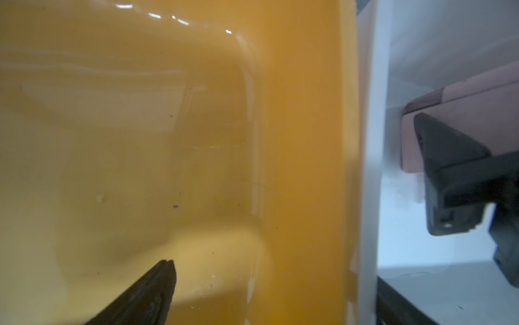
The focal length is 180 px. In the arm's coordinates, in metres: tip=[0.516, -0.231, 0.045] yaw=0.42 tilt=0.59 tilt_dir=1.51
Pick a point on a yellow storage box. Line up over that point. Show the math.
Yellow storage box: at (141, 141)
Where the gripper would land: (244, 245)
Offset right in the picture: about -0.064 m
Offset up in the picture: about 0.063 m
Picture right, in the arm's axes = (cos(yaw), sin(yaw)) = (cos(0.42), sin(0.42)) = (0.913, 0.408)
Picture up, in the arm's axes = (-sin(yaw), cos(yaw)) = (-0.408, 0.913)
Move = offset right * picture right + offset up * picture up = -0.064 * (0.913, 0.408) + 0.063 * (-0.408, 0.913) = (-0.084, 0.031) m
New position = tip + move = (0.516, -0.231) + (-0.084, 0.031) = (0.432, -0.200) m
Distance to move = sqrt((-0.084)^2 + 0.031^2) = 0.090 m
Already lined up (within 0.02 m)? 0.090 >= 0.02, so no
